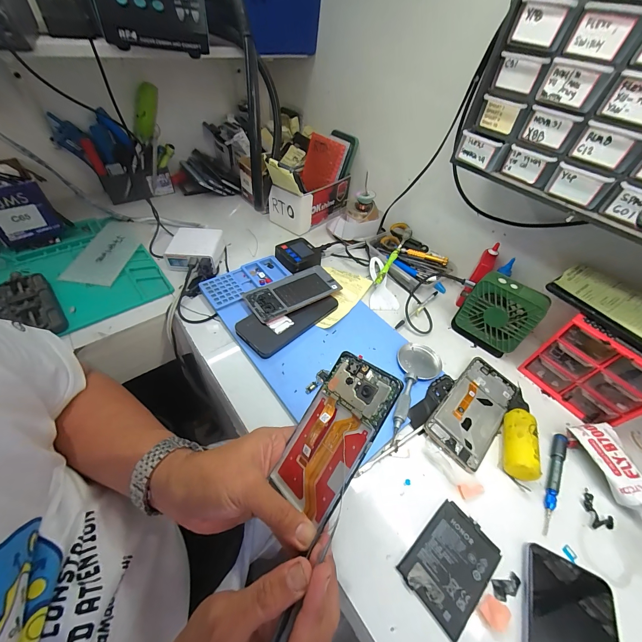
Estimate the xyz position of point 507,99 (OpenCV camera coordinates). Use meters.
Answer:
(0.209, -0.248, 0.319)

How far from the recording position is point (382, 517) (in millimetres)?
306

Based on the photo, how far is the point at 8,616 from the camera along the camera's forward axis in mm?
188

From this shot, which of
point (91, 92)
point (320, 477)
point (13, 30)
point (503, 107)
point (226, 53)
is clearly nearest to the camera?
point (320, 477)

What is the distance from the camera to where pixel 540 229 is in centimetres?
43.3

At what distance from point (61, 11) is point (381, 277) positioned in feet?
2.136

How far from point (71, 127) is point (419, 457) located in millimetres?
911

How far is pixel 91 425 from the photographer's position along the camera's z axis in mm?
300

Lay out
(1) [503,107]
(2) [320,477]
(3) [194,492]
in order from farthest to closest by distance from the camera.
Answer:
(1) [503,107] → (2) [320,477] → (3) [194,492]

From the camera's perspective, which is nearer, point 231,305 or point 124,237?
point 231,305

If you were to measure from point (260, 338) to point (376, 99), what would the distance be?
0.749 metres

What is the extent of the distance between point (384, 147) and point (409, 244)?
51.9 centimetres

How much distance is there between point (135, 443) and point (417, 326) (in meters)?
0.420

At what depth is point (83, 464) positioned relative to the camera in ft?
0.970

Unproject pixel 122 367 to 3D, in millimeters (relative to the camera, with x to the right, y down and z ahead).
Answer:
(-334, 79, 481)

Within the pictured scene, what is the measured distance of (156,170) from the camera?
67.9 centimetres

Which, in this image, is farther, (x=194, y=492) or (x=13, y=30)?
(x=13, y=30)

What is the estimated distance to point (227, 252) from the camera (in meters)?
0.584

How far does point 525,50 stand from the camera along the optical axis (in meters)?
0.291

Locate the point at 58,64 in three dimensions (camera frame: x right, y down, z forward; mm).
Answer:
(-420, -411, 456)

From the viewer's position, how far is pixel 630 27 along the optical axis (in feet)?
0.784

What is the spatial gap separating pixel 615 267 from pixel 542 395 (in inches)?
7.88

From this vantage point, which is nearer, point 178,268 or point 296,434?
point 296,434
